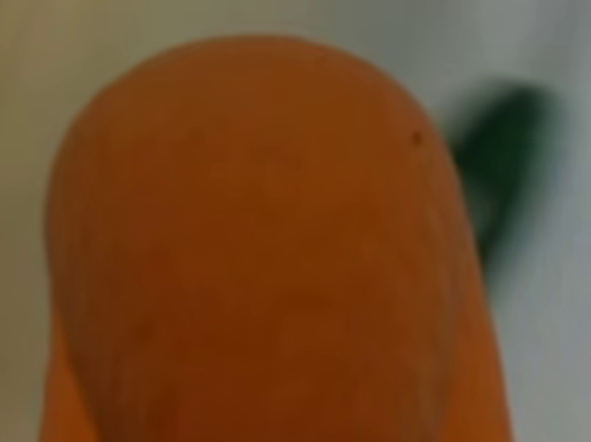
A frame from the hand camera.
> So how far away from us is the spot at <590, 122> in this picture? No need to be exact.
342 mm.
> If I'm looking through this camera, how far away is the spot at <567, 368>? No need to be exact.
337 mm.
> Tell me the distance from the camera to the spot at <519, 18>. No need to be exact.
346 mm.
